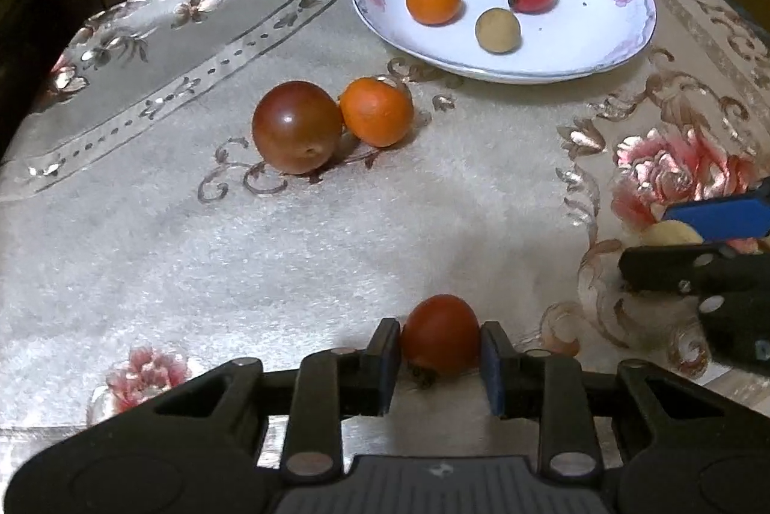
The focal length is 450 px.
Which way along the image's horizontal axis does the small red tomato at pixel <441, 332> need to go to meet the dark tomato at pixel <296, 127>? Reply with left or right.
left
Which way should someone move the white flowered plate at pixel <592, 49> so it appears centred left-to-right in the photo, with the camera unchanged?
left
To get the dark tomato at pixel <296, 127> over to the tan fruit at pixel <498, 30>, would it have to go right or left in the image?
right
